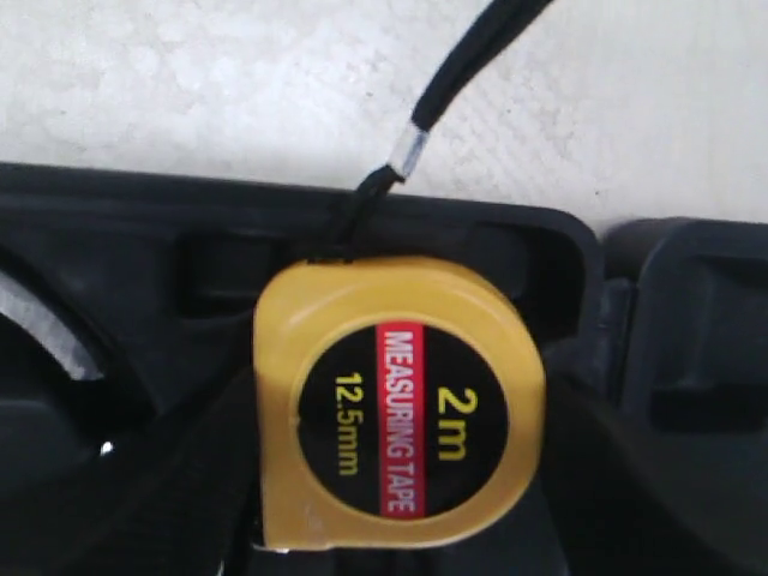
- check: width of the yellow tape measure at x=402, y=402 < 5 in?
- Yes.
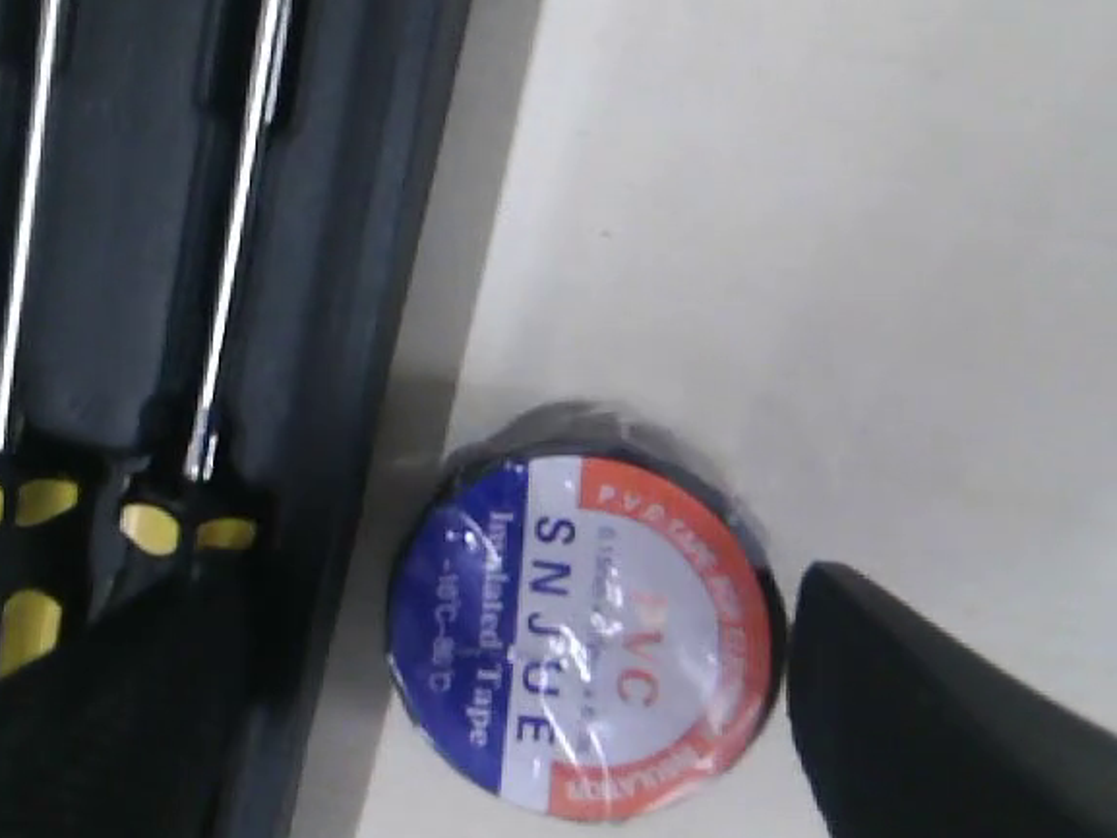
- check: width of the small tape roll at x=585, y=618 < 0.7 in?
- No.
